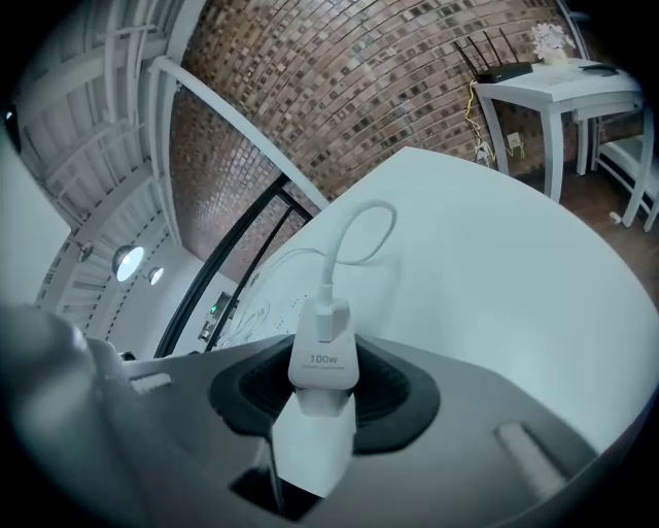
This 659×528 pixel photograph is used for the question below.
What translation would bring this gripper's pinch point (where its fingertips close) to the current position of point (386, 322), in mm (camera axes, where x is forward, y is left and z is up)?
(35, -64, -6)

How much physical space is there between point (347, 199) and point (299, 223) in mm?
1282

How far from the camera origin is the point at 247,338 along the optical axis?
1.104ft

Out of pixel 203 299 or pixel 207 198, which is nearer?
pixel 207 198

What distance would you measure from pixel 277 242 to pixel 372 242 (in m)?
1.963

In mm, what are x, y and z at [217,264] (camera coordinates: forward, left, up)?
(735, 592, -15)

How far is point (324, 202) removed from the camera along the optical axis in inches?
44.66

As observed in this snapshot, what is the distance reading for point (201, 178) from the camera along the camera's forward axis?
140.3 centimetres

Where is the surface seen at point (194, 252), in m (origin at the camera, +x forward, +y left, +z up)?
(3.989, 4.194, 0.299)

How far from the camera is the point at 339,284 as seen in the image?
22.6cm

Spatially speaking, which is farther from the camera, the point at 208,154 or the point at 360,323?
the point at 208,154

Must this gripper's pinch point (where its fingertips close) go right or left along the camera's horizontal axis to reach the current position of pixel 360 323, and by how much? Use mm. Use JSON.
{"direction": "right", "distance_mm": 43}

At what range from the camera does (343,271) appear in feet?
0.777

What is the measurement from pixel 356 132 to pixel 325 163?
30.6cm

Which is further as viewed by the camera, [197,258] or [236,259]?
[197,258]

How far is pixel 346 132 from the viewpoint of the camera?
2.579ft

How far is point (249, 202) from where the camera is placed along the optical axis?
1.545 meters

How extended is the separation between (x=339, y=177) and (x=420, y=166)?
93.1cm

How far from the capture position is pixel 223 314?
723 millimetres

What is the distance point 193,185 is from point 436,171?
98.04 inches

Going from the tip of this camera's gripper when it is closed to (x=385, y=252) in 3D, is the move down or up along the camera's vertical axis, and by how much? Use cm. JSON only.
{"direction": "up", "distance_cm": 6.6}

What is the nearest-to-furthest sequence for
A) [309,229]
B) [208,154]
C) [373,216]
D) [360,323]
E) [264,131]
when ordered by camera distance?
[360,323] < [373,216] < [309,229] < [264,131] < [208,154]

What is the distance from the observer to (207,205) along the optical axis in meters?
1.811

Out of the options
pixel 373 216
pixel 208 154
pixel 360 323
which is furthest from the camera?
pixel 208 154

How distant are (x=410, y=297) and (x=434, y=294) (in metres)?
0.023

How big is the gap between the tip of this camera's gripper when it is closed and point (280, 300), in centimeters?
25.2

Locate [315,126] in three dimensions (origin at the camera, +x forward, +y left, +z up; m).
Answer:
(0.798, 0.078, 0.853)
